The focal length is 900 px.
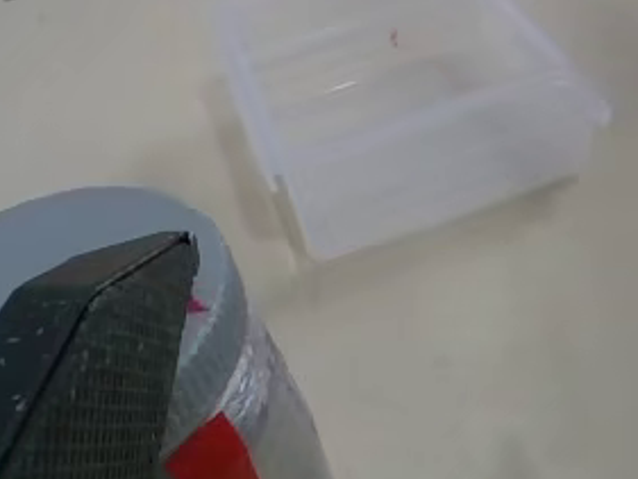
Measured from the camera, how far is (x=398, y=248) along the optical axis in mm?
272

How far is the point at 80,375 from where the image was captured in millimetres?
74

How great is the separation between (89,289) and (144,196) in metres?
0.050

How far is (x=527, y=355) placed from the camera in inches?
9.20

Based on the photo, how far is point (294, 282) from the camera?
0.271m

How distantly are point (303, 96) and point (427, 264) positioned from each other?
0.096 m

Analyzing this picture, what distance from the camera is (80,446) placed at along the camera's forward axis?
74mm

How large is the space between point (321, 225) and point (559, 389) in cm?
9.0

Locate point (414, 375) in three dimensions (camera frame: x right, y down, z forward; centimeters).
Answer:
(2.6, 3.6, 23.7)

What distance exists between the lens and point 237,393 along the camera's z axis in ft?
0.383

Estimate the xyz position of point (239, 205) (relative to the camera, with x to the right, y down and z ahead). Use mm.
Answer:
(-25, -11, 298)

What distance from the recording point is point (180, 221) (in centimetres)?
12.3

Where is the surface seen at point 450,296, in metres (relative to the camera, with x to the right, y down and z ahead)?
(0.038, 0.016, 0.256)

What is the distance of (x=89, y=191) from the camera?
0.133 meters

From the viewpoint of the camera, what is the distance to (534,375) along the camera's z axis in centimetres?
22.8

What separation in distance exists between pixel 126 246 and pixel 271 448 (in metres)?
0.041

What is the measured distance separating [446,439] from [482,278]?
5.5 centimetres
